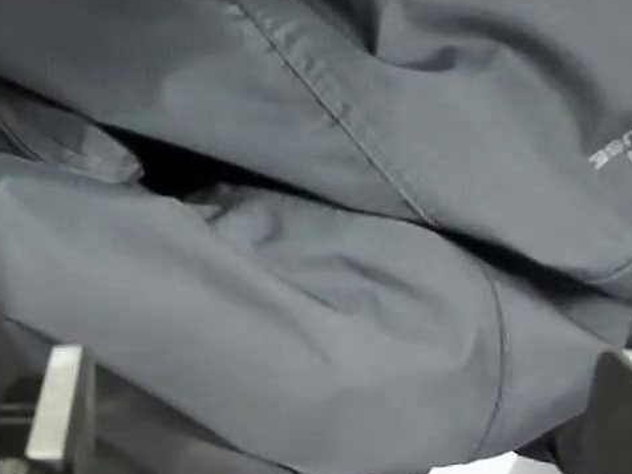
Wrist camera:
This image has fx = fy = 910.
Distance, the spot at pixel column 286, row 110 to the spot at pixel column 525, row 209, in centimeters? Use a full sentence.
distance from the spot at pixel column 286, row 110 to the spot at pixel column 525, row 209 is roughly 7.8 centimetres

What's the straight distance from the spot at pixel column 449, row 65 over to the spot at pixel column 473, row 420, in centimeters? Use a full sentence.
Taking depth into account, the spot at pixel column 449, row 65 and the spot at pixel column 473, row 420 are 11.4 centimetres apart.

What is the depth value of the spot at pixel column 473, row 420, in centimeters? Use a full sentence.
The spot at pixel column 473, row 420 is at a depth of 30.7 centimetres.

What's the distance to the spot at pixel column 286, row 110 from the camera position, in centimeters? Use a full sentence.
Relative to the camera, the spot at pixel column 286, row 110 sits at a depth of 27.7 centimetres.

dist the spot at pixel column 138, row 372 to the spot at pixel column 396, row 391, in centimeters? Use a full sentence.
Between the spot at pixel column 138, row 372 and the spot at pixel column 396, row 391, the distance is 8.0 centimetres.

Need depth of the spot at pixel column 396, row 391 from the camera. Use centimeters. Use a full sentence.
The camera sees the spot at pixel column 396, row 391 at a depth of 28.6 centimetres.

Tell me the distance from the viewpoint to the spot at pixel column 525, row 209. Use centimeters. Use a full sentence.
From the viewpoint of this photo, the spot at pixel column 525, row 209 is 28.8 centimetres away.

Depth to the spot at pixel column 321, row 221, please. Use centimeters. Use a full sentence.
The estimated depth of the spot at pixel column 321, row 221 from the camera is 28.6 centimetres.

